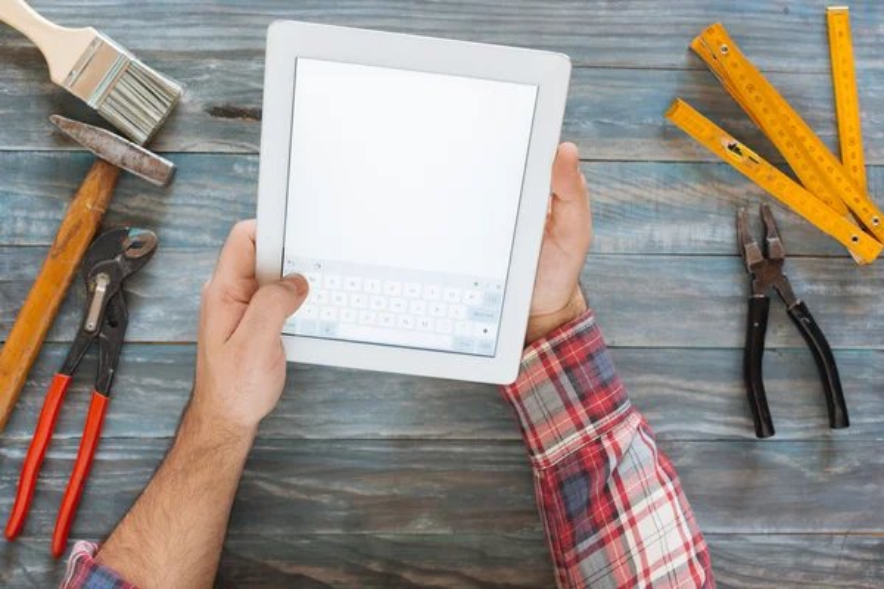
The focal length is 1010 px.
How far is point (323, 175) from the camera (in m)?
0.689
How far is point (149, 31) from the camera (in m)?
0.834
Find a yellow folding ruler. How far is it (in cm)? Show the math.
Position in the image: (796, 142)
Edges: (704, 33), (881, 245)
Size in pixels = √((881 - 704)² + (245 - 33)²) = 276 px
Physical size ≈ 23.5 cm
Distance from the camera = focal length · physical size / size in pixels = 1010 · 23.5 / 276 = 86.0 cm
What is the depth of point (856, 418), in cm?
88.2
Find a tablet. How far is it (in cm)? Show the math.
Position in the image: (407, 196)
Edges: (389, 34), (425, 373)
Size in pixels = √((425 - 389)² + (373 - 34)²) = 341 px
Physical size ≈ 23.4 cm
Distance from the camera = focal length · physical size / size in pixels = 1010 · 23.4 / 341 = 69.3 cm
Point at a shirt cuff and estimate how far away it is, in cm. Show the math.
Position in the image: (566, 392)
Edges: (542, 467), (591, 311)
Size in pixels = √((591 - 542)² + (467 - 311)²) = 164 px
Physical size ≈ 12.5 cm
Distance from the camera = focal length · physical size / size in pixels = 1010 · 12.5 / 164 = 77.0 cm
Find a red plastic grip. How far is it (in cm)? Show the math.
Position in the image: (78, 473)
Edges: (55, 557), (102, 395)
Size in pixels = √((102 - 55)² + (557 - 395)²) = 169 px
Physical size ≈ 13.6 cm
Distance from the camera = focal length · physical size / size in pixels = 1010 · 13.6 / 169 = 81.3 cm
